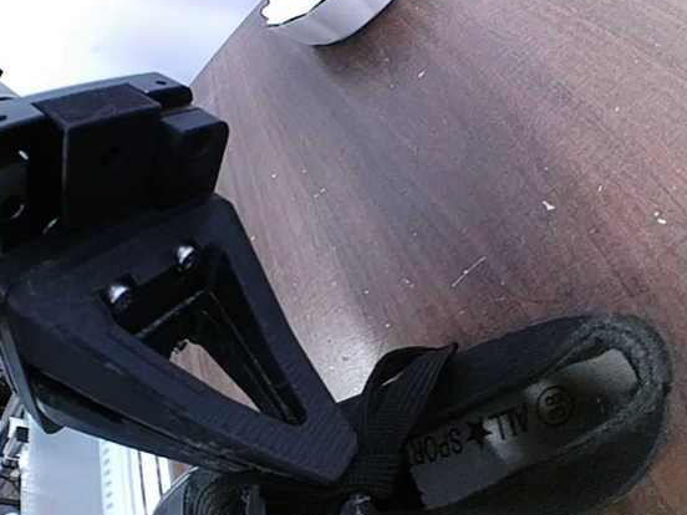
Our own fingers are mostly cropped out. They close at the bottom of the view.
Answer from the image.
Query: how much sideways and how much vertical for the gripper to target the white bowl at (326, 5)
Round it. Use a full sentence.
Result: To line the gripper up with the white bowl, it should move 2 cm right and 16 cm up.
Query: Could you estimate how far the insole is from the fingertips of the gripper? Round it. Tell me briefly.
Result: Straight-line range from the fingertips to the insole: 7 cm.
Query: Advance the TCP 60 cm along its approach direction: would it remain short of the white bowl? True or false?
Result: false
